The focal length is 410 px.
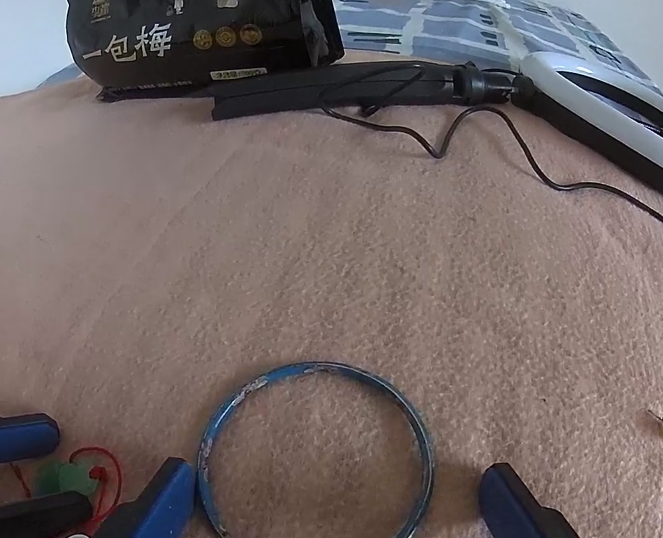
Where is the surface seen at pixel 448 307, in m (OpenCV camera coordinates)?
(0.043, 0.014, 0.147)

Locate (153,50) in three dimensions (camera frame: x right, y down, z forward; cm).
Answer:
(-13.6, -18.0, 26.8)

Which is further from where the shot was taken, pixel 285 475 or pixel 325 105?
pixel 325 105

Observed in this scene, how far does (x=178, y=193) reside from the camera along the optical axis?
0.204 meters

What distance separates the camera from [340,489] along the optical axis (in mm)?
103

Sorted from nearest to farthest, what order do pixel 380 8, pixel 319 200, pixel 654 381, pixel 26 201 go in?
1. pixel 654 381
2. pixel 319 200
3. pixel 26 201
4. pixel 380 8

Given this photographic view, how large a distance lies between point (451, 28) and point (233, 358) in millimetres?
565

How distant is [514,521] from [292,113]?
0.254 metres

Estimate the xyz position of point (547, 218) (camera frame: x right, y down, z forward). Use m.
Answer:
(0.106, -0.029, 0.183)

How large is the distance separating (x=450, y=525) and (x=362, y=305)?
0.082 metres

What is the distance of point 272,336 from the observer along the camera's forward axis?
14.1 cm

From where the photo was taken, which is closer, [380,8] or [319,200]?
[319,200]

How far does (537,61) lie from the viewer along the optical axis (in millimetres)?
291

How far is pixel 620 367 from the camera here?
125mm

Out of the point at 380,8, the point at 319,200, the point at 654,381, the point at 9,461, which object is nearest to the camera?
the point at 9,461

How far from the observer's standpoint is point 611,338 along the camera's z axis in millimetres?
135

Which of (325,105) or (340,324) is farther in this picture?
(325,105)

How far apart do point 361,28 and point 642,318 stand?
0.486 metres

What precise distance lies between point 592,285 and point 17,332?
262 millimetres

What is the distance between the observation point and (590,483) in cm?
9.7

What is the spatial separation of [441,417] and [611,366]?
0.074m

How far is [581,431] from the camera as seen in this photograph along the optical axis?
10.9 cm

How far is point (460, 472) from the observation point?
4.11 inches
